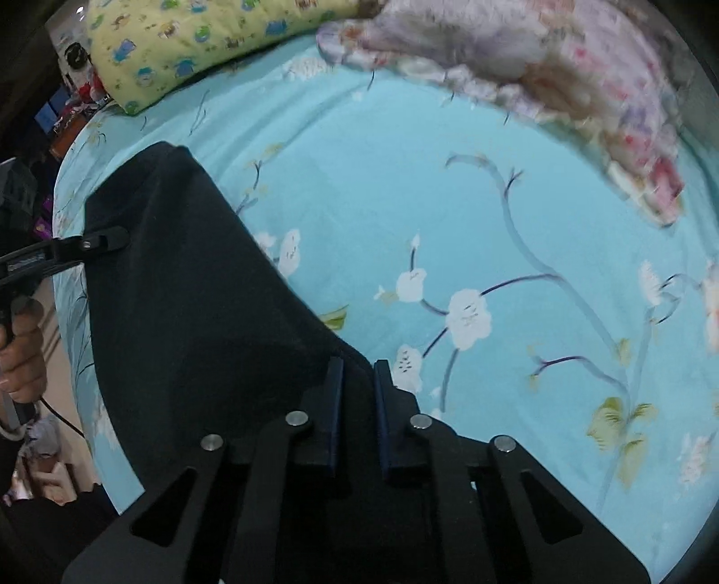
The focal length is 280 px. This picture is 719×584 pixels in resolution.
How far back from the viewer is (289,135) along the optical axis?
210 millimetres

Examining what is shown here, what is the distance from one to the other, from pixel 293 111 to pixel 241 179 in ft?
0.305

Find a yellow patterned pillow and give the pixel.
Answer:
(179, 45)

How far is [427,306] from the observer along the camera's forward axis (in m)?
0.144

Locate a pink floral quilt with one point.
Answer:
(539,67)

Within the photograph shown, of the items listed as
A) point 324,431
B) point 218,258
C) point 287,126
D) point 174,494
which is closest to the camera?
point 174,494

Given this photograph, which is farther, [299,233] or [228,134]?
[228,134]

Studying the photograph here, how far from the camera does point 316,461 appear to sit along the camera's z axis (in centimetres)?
6.5

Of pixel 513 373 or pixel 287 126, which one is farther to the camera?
pixel 287 126

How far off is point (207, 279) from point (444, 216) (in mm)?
147

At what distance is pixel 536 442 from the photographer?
0.107 metres

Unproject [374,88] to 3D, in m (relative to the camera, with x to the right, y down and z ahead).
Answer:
(0.017, -0.207, 0.219)

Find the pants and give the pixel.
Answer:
(179, 314)

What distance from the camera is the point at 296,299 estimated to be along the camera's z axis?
0.138 m

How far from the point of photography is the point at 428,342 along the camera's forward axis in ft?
0.449

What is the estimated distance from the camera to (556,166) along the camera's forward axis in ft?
0.515

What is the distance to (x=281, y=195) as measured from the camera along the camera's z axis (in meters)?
0.186

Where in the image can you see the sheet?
(494, 224)

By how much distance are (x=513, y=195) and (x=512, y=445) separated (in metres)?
0.157

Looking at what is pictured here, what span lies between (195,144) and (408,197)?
0.804 ft

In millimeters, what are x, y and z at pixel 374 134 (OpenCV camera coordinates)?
(14, -130, 195)
